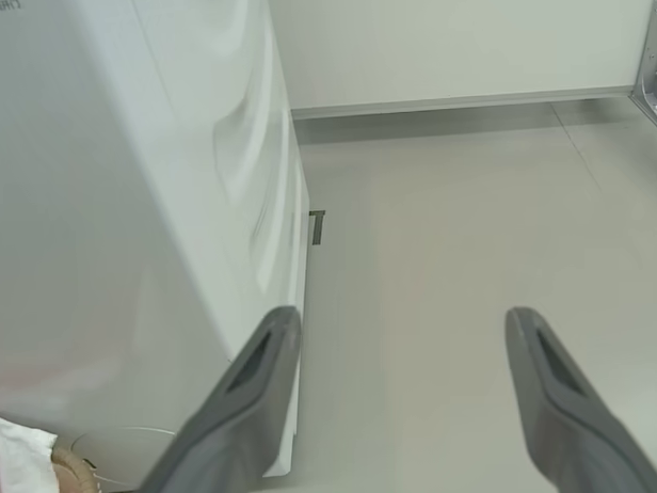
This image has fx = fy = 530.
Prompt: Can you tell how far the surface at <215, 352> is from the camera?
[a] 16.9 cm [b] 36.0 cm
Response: b

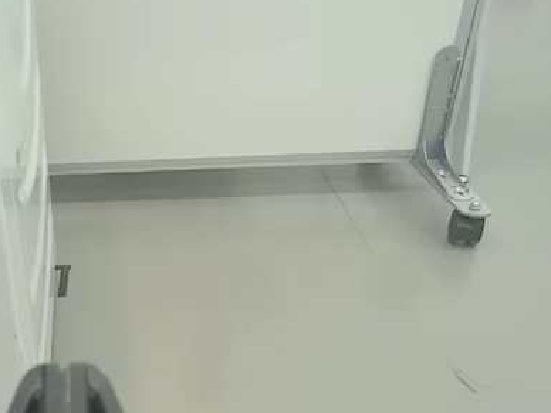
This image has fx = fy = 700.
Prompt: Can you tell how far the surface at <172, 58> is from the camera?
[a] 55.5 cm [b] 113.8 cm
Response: b

